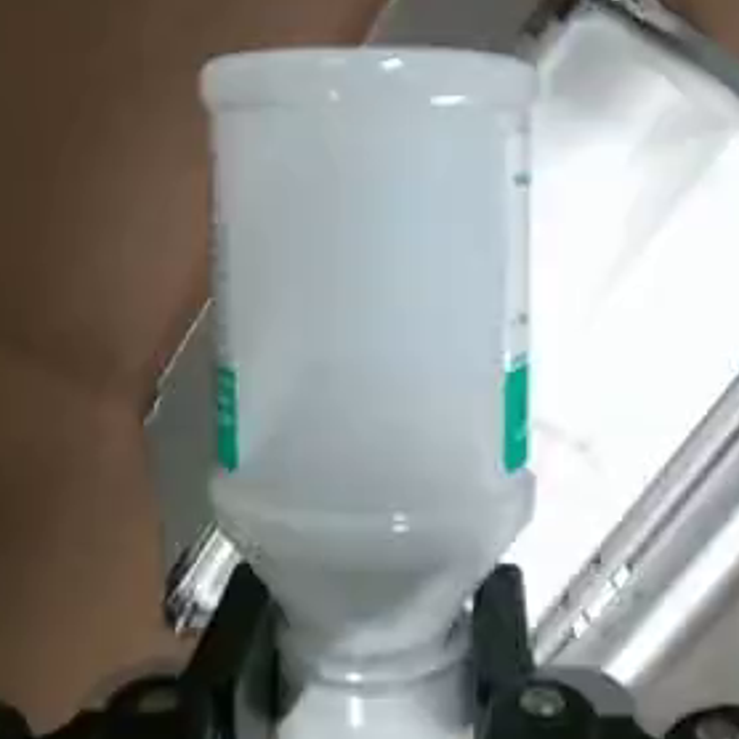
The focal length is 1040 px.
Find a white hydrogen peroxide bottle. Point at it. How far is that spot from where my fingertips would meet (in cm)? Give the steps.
Where the fingertips would meet: pixel (380, 615), depth: about 15.6 cm
White hydrogen peroxide bottle: pixel (368, 166), depth: about 12.0 cm
Forward = object depth - fingertip depth = 12.0 - 15.6 = -3.6 cm
Right of the fingertips: about 0.0 cm
Down from the fingertips: about -6.4 cm
Total distance = sqrt(forward^2 + right^2 + down^2) = sqrt((-3.6)^2 + 0.0^2 + (-6.4)^2) = 7.3 cm
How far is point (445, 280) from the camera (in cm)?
12.4
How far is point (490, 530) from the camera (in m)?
0.13
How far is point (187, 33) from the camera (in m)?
0.36
